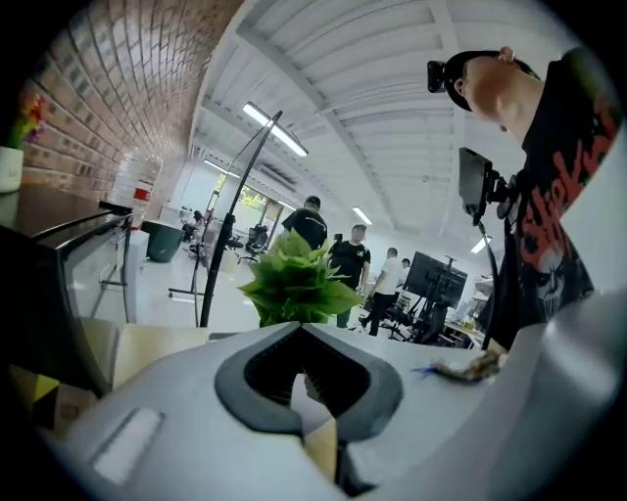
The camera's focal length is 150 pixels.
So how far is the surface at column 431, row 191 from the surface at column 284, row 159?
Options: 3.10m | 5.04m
3.10m
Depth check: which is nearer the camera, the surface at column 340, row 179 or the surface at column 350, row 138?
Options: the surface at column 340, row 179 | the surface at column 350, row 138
the surface at column 350, row 138
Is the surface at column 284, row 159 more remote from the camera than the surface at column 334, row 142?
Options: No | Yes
Yes
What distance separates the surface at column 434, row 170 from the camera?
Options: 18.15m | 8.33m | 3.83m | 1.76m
1.76m
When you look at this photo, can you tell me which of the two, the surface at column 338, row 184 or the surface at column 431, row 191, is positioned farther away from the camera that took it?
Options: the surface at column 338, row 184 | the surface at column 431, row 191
the surface at column 338, row 184
